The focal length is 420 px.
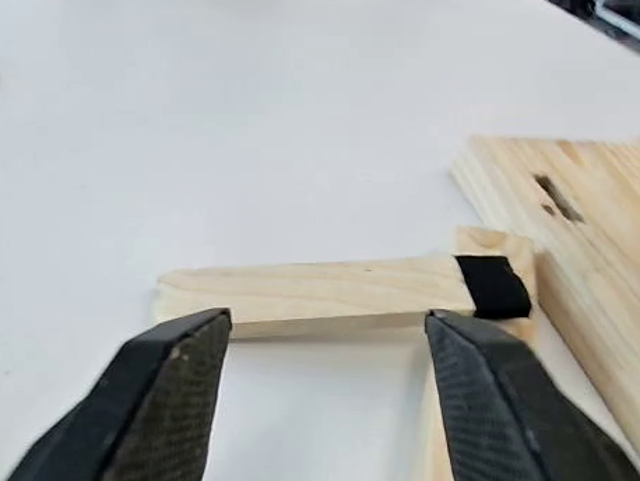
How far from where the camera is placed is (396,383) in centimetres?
15.9

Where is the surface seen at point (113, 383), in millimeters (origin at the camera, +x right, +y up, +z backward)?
(-31, -21, -62)

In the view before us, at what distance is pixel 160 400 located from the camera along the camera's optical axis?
0.203 feet

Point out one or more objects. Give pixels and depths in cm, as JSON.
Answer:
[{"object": "short crossbar", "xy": [320, 297], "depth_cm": 15.5}]

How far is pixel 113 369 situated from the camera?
6.5 centimetres

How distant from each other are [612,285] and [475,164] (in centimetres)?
9.5

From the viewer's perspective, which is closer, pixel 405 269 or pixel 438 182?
pixel 405 269

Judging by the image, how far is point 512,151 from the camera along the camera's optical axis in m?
0.248

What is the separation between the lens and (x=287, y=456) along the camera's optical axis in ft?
0.427

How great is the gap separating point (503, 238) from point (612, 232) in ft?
0.210

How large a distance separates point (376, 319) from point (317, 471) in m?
0.056

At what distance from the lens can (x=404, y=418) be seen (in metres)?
0.150

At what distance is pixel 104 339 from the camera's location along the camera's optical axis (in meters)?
0.143

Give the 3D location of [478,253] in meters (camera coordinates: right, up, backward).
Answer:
(0.071, -0.006, -0.190)

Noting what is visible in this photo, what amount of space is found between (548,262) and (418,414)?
97 millimetres

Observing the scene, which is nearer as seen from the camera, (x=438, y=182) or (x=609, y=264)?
(x=609, y=264)

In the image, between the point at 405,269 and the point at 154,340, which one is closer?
the point at 154,340

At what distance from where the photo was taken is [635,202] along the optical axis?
24.1 cm
